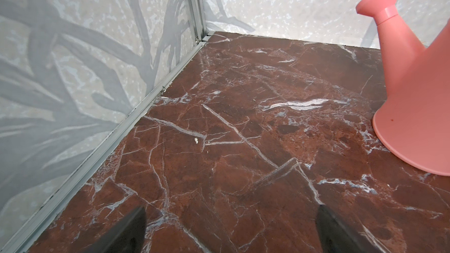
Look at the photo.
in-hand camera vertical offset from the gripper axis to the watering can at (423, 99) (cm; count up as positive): 3.3
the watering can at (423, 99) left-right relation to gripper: right
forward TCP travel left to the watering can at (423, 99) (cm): 8.4
